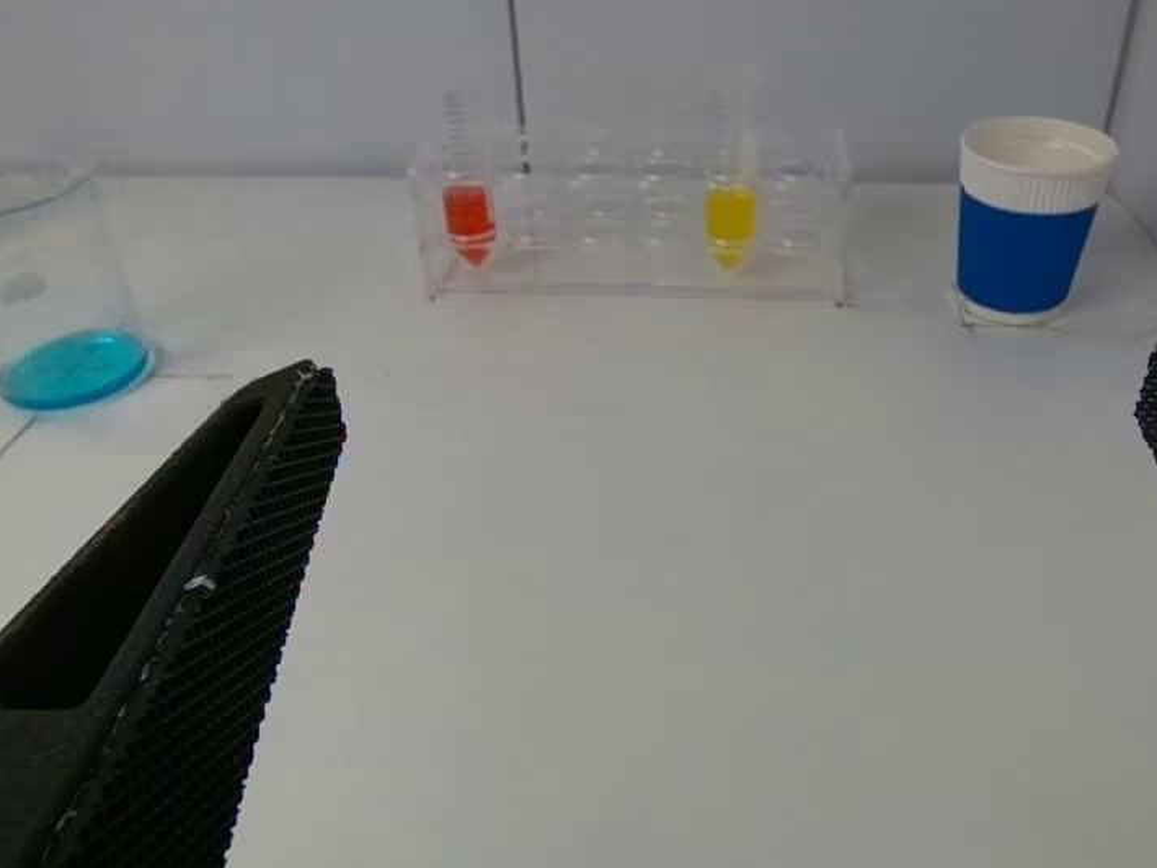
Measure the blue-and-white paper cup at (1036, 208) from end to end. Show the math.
Actual size ≈ 11.1 cm
Edge pixels: (1033, 324), (1039, 117)
Size in the image = √((1039 − 1033)² + (324 − 117)²) = 207 px
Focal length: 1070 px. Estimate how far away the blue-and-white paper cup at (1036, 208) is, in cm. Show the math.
Depth = focal length × actual size ÷ size in the image = 1070 × 11.1 ÷ 207 = 57.4 cm
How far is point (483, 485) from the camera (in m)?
0.463
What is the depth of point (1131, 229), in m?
0.657
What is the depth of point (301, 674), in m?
0.378
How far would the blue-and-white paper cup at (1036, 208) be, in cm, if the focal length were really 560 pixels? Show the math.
Depth = focal length × actual size ÷ size in the image = 560 × 11.1 ÷ 207 = 30.0 cm
